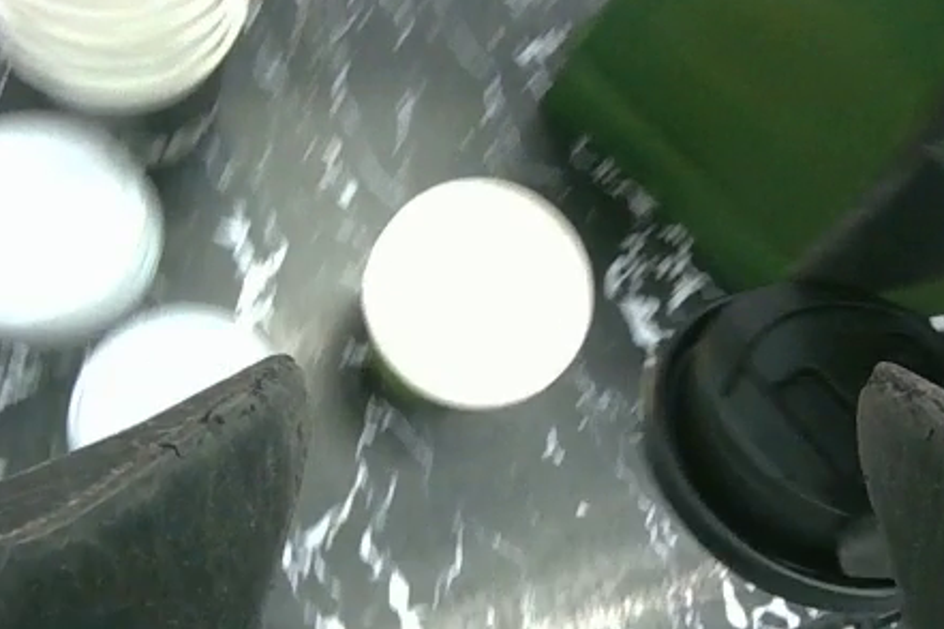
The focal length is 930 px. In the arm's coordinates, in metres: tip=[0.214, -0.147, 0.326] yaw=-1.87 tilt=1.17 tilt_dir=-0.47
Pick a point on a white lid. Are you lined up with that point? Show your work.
White lid: pixel (476, 283)
Spot straight below the gripper: (347, 468)
Offset right in the image ≈ 0.031 m
Offset up in the image ≈ 0.065 m
Image right, in the arm's axes = (cos(yaw), sin(yaw)) = (cos(-1.87), sin(-1.87)) = (-0.295, -0.956)
Image up, in the arm's axes = (-sin(yaw), cos(yaw)) = (0.956, -0.295)
Move = offset right · image right + offset up · image up = 0.031 · (-0.295, -0.956) + 0.065 · (0.956, -0.295) = (0.053, -0.049) m
Target = tip + move = (0.214, -0.147) + (0.053, -0.049) = (0.267, -0.196) m
Distance to move = √(0.053² + (-0.049)²) = 0.072 m
Lined up (within 0.02 m)? 0.072 ≥ 0.02, so no
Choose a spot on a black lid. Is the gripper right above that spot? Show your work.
Black lid: pixel (767, 366)
Spot straight below the gripper: (347, 468)
Offset right in the image ≈ 0.064 m
Offset up in the image ≈ 0.012 m
Image right, in the arm's axes = (cos(yaw), sin(yaw)) = (cos(-1.87), sin(-1.87)) = (-0.295, -0.956)
Image up, in the arm's axes = (-sin(yaw), cos(yaw)) = (0.956, -0.295)
Move = offset right · image right + offset up · image up = 0.064 · (-0.295, -0.956) + 0.012 · (0.956, -0.295) = (-0.007, -0.065) m
Target = tip + move = (0.214, -0.147) + (-0.007, -0.065) = (0.207, -0.212) m
Distance to move = √((-0.007)² + (-0.065)²) = 0.065 m
Lined up (within 0.02 m)? 0.065 ≥ 0.02, so no
